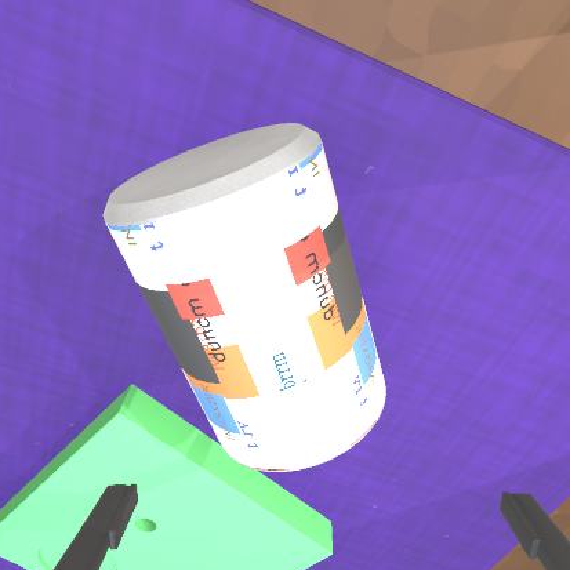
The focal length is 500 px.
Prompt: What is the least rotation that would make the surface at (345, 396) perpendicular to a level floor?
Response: Approximately 50°.

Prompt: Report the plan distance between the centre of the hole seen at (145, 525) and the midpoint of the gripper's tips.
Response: Approximately 6.4 in.

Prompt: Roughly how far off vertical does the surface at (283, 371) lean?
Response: Approximately 76°.

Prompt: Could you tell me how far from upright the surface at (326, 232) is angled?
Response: Approximately 29°.

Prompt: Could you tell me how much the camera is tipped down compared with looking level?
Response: Approximately 63°.

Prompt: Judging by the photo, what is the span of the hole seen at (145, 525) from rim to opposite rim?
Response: Approximately 0.5 in.

